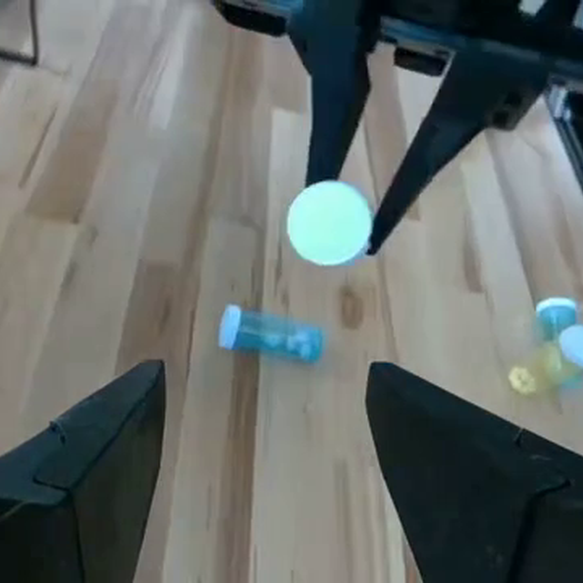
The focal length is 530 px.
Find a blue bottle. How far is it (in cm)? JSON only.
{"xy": [271, 337], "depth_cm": 33.0}
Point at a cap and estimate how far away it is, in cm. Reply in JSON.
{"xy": [331, 225], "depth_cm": 17.3}
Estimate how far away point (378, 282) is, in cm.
38.9
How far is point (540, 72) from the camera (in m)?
0.185
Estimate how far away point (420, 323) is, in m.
0.377
